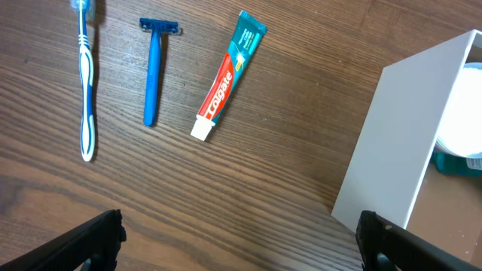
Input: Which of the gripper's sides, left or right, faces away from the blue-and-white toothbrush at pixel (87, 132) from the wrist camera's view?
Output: Right
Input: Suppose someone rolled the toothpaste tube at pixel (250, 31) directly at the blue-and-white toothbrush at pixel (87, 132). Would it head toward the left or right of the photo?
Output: Left
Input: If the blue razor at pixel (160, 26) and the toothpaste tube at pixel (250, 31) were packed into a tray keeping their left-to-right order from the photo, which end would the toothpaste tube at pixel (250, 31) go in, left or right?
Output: Right
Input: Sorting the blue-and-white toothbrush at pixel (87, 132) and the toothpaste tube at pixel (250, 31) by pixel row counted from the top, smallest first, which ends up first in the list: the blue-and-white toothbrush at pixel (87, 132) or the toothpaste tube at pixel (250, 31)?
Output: The toothpaste tube
